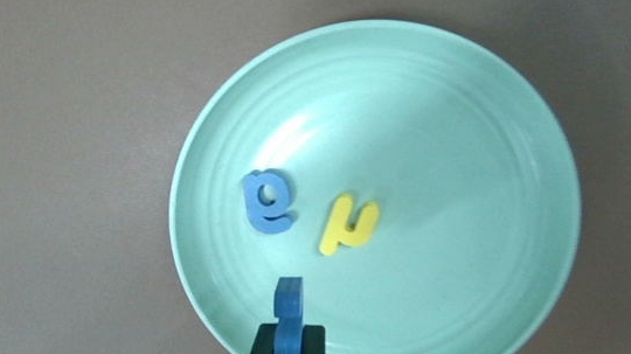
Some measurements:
Q: Length of the small blue foam letter at (264, 188) in centimetres?
A: 3.3
Q: What would you say the width of the small blue foam letter at (264, 188) is in centimetres?
A: 2.3
Q: Estimate the camera's range to the pale mint-green plate at (400, 115). Use centimetres.
A: 22.7
